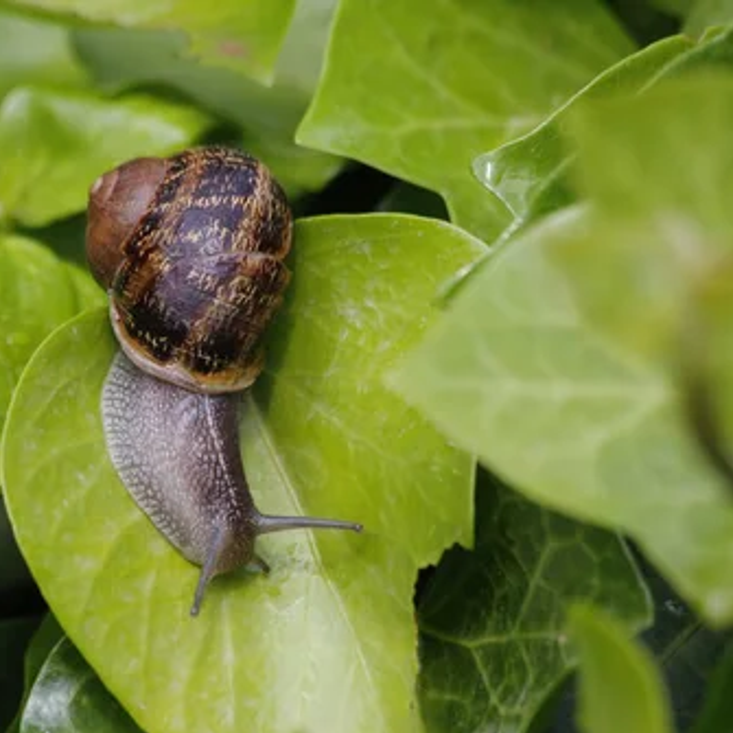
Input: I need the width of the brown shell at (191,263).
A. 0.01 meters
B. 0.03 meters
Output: B
